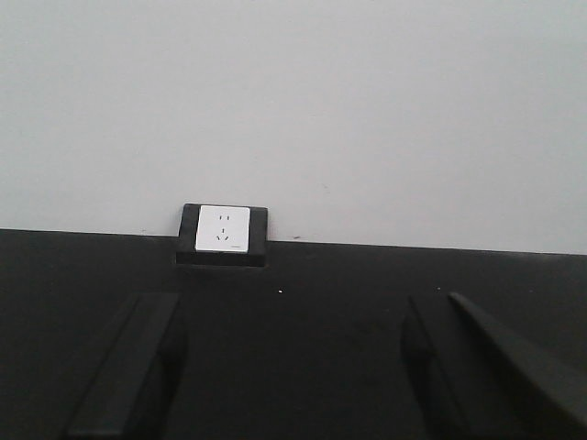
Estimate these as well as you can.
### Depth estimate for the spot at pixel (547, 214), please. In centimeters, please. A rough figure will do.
83 centimeters

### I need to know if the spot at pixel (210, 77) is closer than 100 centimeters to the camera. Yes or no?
yes

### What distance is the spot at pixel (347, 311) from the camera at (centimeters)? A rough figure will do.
66 centimeters

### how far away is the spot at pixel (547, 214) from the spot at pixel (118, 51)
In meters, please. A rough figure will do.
0.77 meters

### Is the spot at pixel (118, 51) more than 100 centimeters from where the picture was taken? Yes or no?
no

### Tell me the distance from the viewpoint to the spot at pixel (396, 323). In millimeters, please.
650 millimeters

